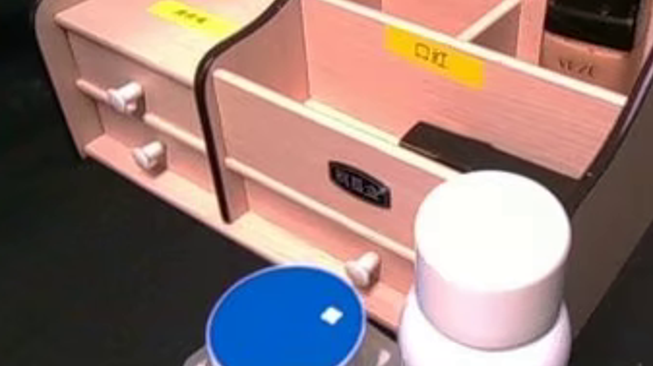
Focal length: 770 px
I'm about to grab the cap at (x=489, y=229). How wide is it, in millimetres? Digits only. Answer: 32
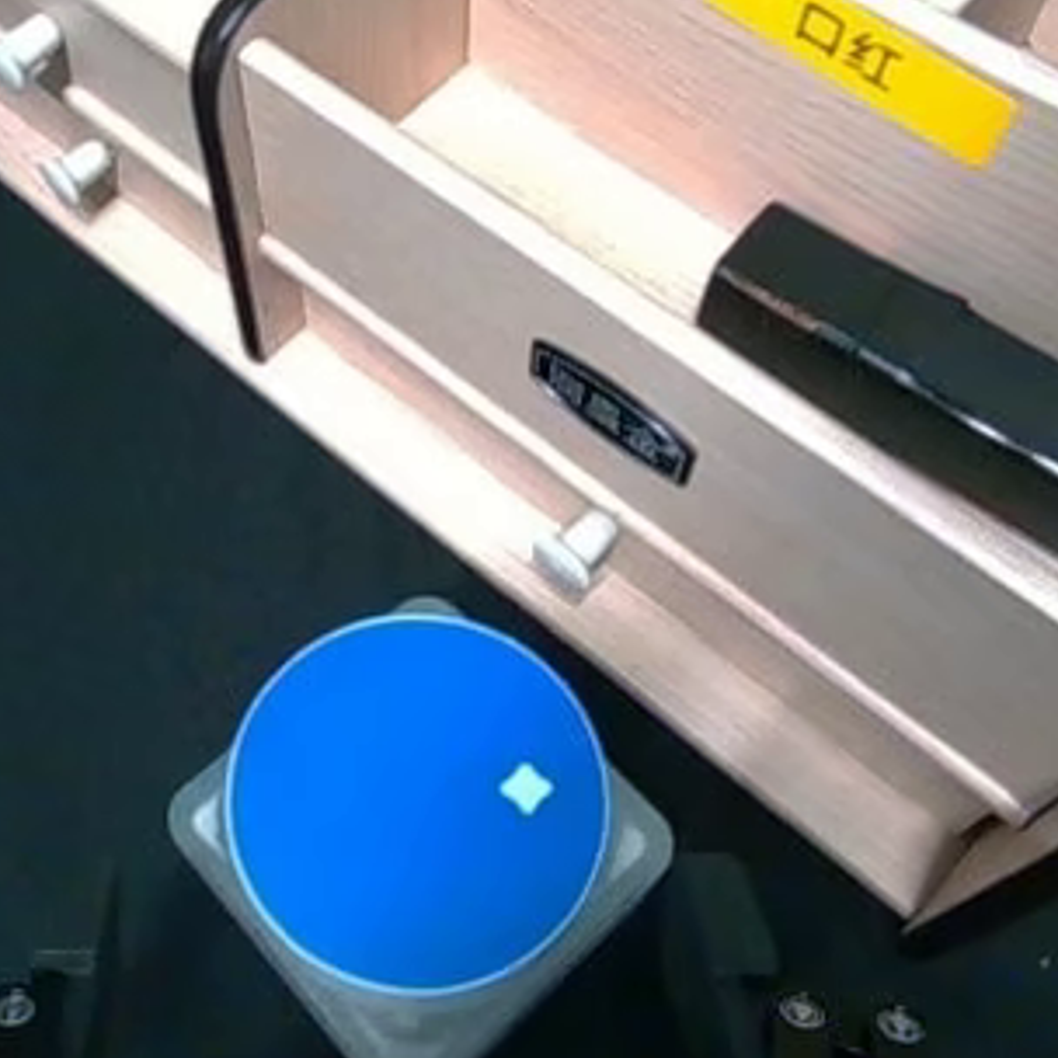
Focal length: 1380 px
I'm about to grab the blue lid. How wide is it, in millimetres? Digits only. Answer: 53
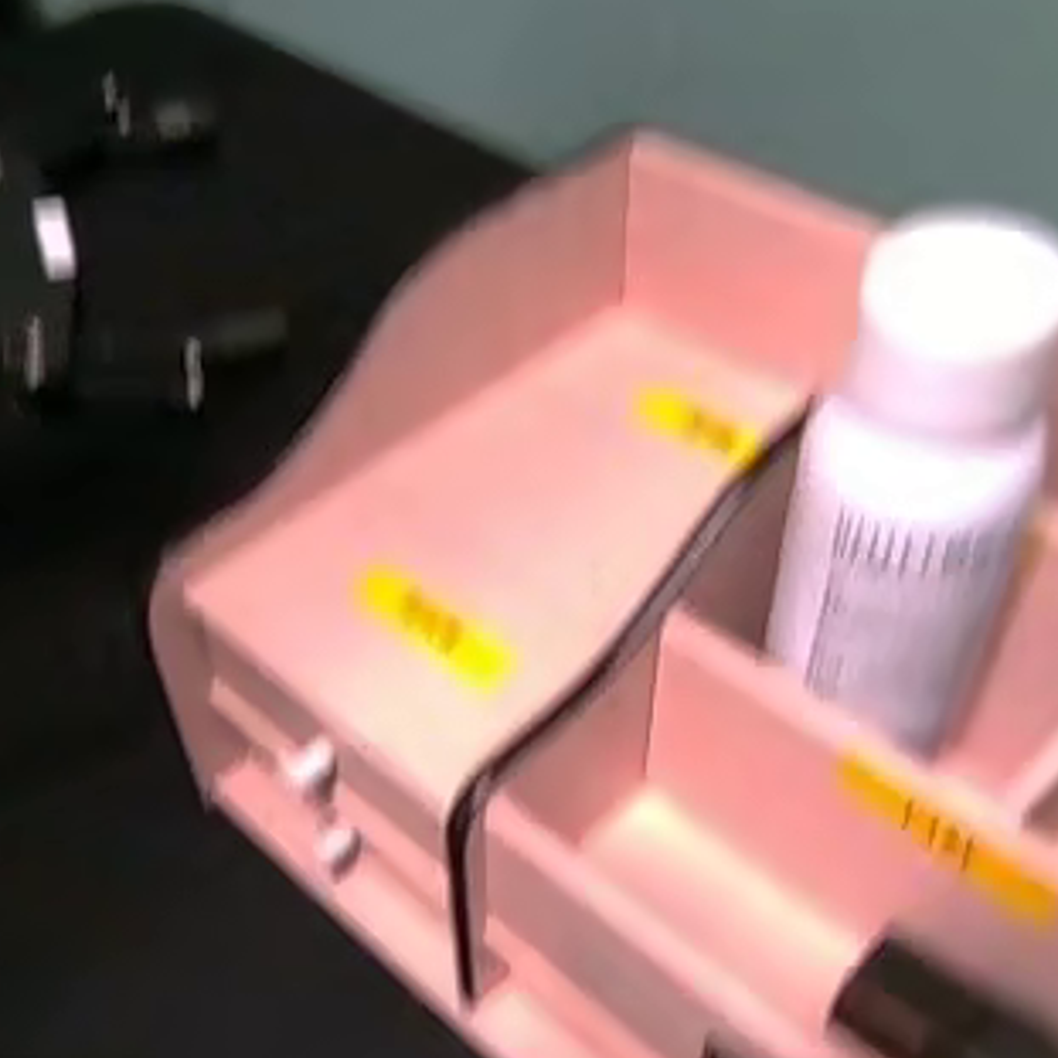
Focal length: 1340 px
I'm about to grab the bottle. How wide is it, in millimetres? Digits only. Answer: 41
